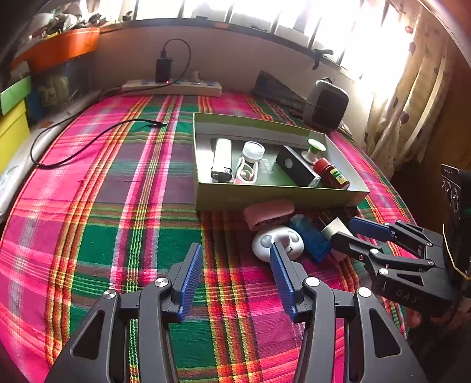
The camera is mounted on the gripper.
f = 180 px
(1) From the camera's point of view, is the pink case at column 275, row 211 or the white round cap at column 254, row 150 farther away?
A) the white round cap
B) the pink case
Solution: A)
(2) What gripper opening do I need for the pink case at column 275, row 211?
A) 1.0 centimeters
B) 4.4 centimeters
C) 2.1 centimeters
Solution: C)
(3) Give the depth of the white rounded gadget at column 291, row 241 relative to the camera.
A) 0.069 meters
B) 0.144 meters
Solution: B)
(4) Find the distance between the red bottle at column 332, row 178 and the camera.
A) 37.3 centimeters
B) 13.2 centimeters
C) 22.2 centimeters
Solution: C)
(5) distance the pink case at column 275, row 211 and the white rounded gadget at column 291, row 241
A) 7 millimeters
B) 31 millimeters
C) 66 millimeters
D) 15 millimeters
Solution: B)
